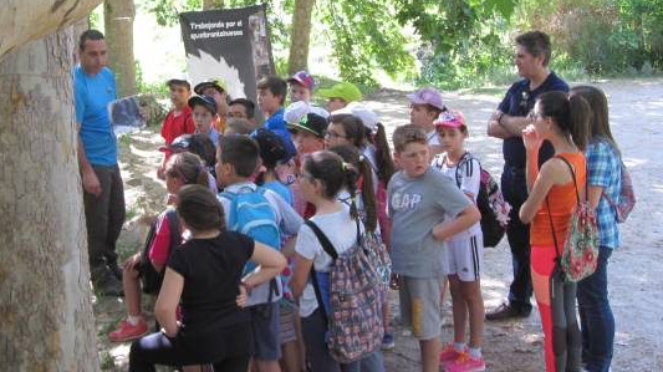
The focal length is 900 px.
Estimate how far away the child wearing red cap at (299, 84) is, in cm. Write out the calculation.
Endpoints: (300, 70), (300, 101)
True size ≈ 22.5 cm
Size in the image = 101 - 70 = 31 px
Distance = focal length · true size / size in the image = 900 · 22.5 / 31 = 653.2 cm
